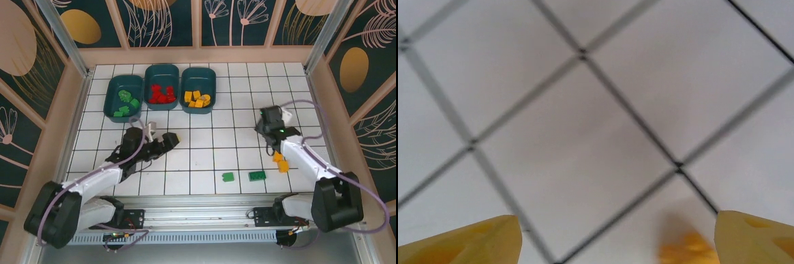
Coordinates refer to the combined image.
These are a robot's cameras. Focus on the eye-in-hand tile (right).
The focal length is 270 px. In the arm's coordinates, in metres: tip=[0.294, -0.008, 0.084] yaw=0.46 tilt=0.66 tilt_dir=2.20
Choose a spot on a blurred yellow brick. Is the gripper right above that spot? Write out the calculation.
Blurred yellow brick: pixel (686, 259)
Where the gripper would land: (631, 206)
Offset right in the image: about 0.029 m
Offset up in the image: about -0.023 m
Image right, in the arm's axes = (cos(yaw), sin(yaw)) = (cos(0.46), sin(0.46)) = (0.896, 0.444)
Image up, in the arm's axes = (-sin(yaw), cos(yaw)) = (-0.444, 0.896)
Move = offset right * image right + offset up * image up = 0.029 * (0.896, 0.444) + (-0.023) * (-0.444, 0.896) = (0.036, -0.008) m
New position = tip + move = (0.294, -0.008) + (0.036, -0.008) = (0.330, -0.016) m
Distance to move = sqrt(0.036^2 + (-0.008)^2) = 0.037 m
Lined up (within 0.02 m)? 0.037 >= 0.02, so no
